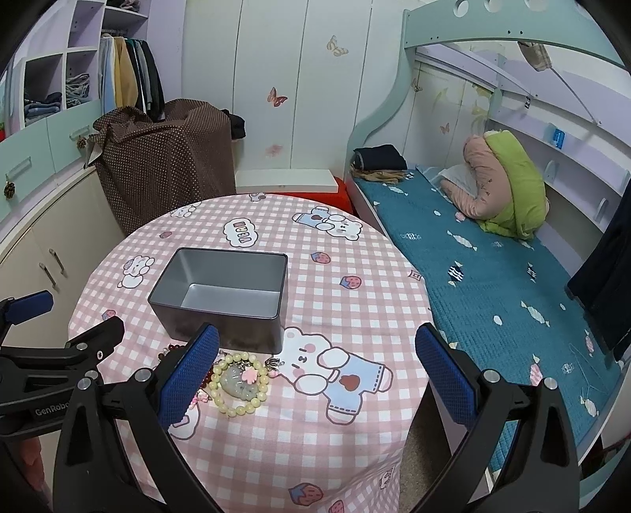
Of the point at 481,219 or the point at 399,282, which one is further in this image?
the point at 481,219

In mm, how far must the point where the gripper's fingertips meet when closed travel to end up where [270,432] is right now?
147

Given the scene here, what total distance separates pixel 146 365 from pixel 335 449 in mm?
225

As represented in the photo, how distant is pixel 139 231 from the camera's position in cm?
41.0

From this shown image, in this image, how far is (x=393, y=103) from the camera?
4.305 ft

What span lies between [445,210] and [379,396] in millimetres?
1256

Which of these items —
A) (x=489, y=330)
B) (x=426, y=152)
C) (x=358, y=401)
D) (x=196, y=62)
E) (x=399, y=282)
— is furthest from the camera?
(x=426, y=152)

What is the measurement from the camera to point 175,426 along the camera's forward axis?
0.169m

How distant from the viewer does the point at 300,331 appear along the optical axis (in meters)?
0.280

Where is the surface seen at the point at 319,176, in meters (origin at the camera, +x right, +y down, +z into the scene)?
(0.026, -0.501, 1.485)

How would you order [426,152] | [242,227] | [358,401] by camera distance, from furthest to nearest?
[426,152] > [242,227] > [358,401]

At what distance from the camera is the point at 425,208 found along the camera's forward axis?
3.905 ft

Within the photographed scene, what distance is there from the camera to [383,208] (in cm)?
114.6

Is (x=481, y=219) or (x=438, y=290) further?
(x=481, y=219)

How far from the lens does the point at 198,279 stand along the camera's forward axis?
312 millimetres

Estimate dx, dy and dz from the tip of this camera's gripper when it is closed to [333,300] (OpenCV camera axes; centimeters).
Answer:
(2.2, 2.3, 19.1)

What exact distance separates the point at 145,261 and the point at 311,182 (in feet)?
3.826

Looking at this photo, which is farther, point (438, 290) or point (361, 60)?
point (361, 60)

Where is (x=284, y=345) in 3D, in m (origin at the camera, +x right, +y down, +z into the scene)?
(-0.035, 0.102, 0.263)

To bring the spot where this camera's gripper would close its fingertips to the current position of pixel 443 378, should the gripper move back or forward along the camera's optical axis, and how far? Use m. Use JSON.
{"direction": "back", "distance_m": 0.053}

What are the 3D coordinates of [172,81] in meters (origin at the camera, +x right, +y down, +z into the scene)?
(-0.865, -1.054, 0.995)

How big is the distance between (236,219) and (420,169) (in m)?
1.584

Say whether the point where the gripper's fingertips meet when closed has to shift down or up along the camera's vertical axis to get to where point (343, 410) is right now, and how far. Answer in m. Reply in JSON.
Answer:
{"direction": "down", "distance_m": 0.116}

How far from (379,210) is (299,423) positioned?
1.071 m

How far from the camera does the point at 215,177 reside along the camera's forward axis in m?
1.000

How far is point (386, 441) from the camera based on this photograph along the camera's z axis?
179 millimetres

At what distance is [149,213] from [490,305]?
1386 millimetres
